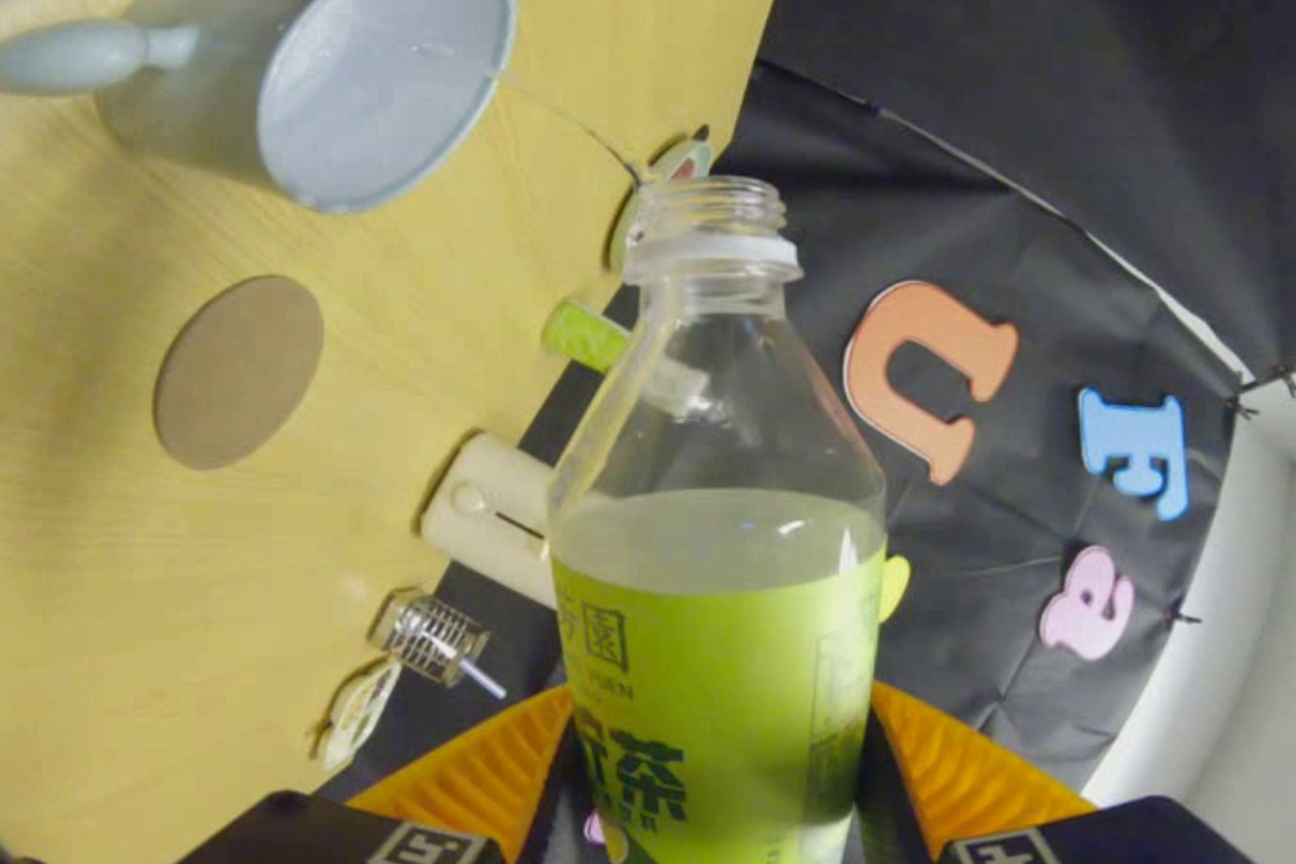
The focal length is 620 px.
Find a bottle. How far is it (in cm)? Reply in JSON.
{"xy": [719, 486], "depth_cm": 9.2}
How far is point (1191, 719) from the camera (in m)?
1.152
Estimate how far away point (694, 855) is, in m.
0.093
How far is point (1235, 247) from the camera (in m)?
0.889
